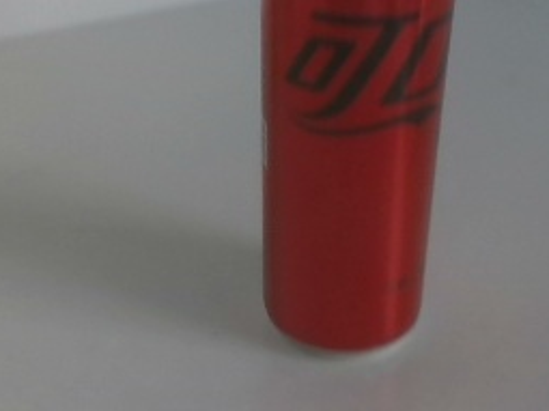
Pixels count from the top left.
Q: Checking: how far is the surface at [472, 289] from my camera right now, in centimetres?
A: Around 36.6 cm.
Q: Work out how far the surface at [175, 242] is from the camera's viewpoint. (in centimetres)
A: 39.3 cm from the camera.
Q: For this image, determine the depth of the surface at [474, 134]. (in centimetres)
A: Somewhere near 47.4 cm.
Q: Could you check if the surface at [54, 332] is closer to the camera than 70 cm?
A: yes
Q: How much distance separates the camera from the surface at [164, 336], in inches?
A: 13.5 in.
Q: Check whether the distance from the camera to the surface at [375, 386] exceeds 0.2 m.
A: yes
